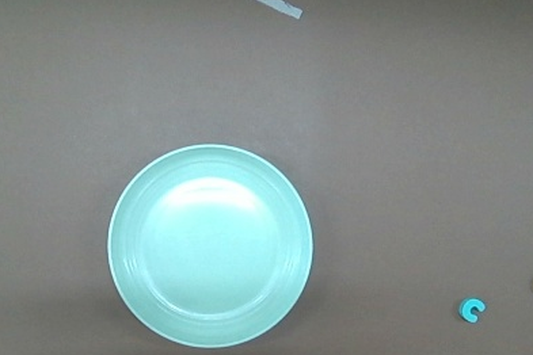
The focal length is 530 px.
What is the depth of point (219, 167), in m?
0.517
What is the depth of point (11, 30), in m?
0.509
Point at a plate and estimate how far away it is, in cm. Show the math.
Position in the image: (210, 229)
Opposite edges: (109, 246), (312, 246)
Apparent size = 312 - 109 = 203 px
True size: about 19.7 cm
Depth = focal length * true size / apparent size = 530 * 19.7 / 203 = 51.4 cm
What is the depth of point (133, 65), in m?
0.518
